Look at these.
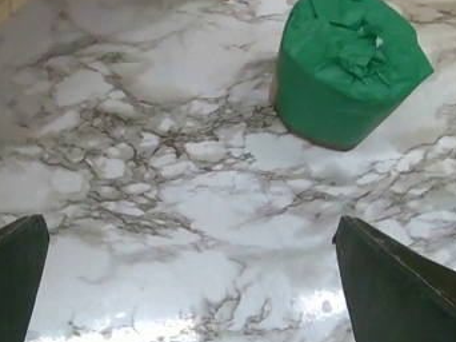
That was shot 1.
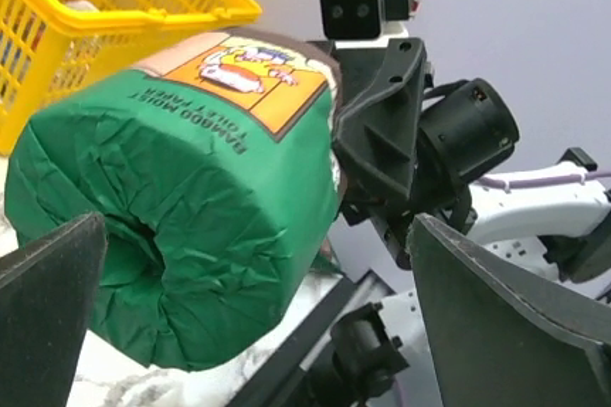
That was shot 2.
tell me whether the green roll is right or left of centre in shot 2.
left

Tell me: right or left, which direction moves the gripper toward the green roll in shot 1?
right

